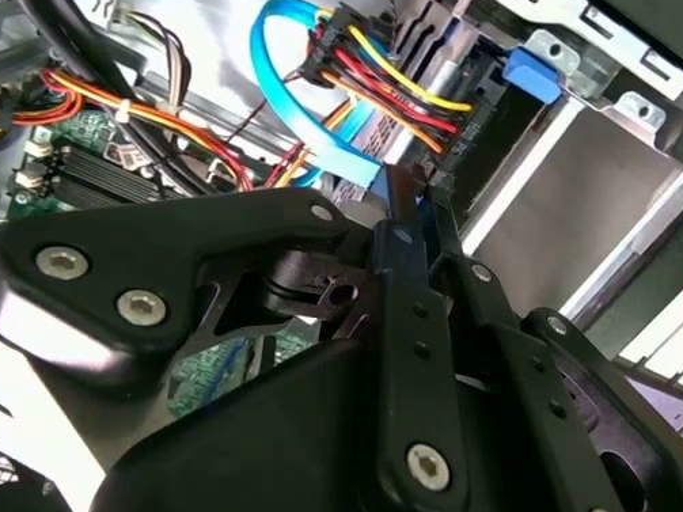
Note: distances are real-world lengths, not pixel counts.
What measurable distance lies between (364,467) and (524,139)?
0.134m

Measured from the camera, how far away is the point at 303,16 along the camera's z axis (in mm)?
178

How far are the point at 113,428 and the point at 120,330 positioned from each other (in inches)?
0.49

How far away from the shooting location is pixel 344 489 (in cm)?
6.5

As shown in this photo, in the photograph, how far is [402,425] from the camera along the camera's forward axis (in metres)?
0.067

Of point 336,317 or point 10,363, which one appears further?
point 336,317

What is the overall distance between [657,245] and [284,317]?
0.422ft

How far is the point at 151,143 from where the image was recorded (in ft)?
0.795

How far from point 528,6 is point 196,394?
36.2cm

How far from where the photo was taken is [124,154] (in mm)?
291

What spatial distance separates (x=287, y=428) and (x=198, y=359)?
0.344m

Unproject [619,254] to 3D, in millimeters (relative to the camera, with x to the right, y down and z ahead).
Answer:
(93, 0, 174)

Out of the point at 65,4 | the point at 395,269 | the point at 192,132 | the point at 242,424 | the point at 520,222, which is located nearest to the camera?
the point at 242,424

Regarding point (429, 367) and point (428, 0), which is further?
point (428, 0)

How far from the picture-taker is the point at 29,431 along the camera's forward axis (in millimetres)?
74

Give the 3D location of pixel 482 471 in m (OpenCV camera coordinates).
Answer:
(0.020, 0.031, 0.076)

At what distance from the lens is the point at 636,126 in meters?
0.165

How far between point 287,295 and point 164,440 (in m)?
0.049

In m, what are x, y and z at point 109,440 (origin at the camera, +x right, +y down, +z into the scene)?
(-0.028, 0.022, 0.066)

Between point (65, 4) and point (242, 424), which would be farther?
point (65, 4)

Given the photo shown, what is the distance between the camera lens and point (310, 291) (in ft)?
0.361

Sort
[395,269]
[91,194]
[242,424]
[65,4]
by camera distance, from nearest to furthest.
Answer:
[242,424] < [395,269] < [65,4] < [91,194]

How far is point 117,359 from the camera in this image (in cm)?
6.6
